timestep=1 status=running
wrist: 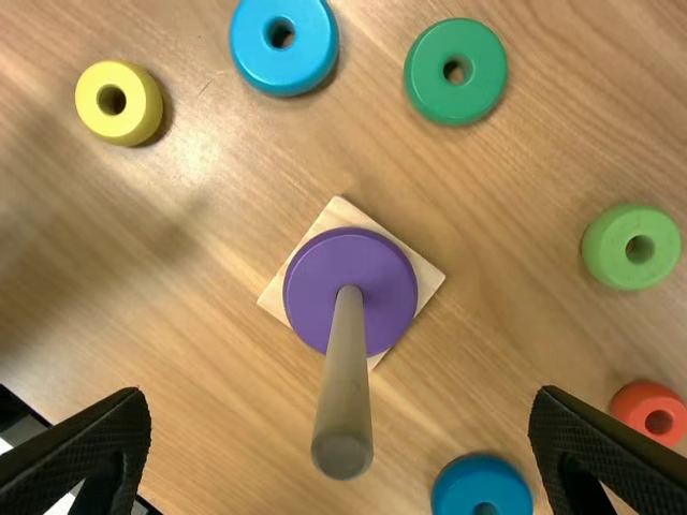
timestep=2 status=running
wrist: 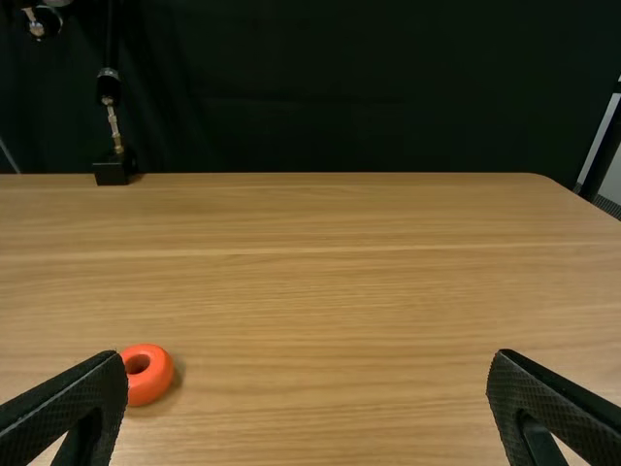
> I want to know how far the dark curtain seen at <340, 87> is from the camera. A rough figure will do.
66 centimetres
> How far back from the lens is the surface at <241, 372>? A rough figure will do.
28 centimetres
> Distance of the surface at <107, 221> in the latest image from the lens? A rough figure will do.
47 centimetres
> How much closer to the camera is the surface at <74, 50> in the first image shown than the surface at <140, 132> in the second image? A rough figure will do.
42 centimetres
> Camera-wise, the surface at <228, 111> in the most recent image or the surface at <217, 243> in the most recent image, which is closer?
the surface at <217, 243> in the most recent image
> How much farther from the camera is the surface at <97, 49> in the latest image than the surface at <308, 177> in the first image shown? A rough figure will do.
33 centimetres
